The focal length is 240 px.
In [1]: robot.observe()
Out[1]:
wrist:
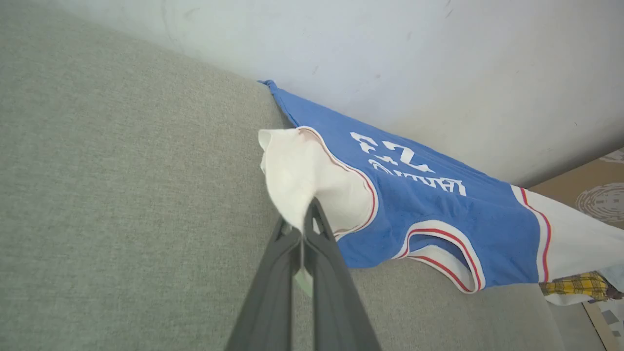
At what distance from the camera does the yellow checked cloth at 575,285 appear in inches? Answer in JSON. {"answer_in": 36.3}
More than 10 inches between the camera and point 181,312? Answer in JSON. {"answer": false}
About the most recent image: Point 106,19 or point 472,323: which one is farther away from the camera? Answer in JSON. {"answer": "point 106,19"}
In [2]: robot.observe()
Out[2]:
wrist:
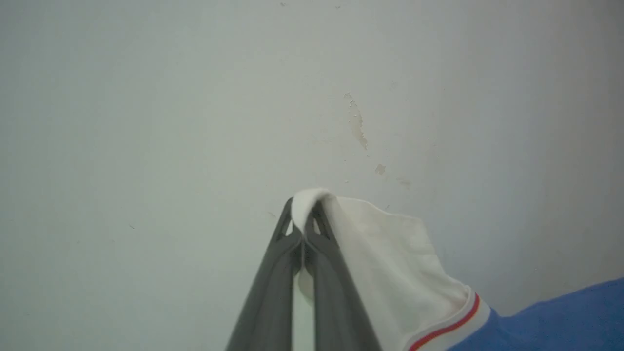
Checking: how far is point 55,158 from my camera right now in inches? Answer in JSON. {"answer_in": 13.2}
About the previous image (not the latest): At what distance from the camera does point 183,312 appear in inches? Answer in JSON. {"answer_in": 6.1}
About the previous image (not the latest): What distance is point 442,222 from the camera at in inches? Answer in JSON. {"answer_in": 10.8}
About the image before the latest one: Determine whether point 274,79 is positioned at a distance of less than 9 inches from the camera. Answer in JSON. {"answer": false}
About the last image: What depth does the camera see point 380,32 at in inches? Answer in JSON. {"answer_in": 12.5}
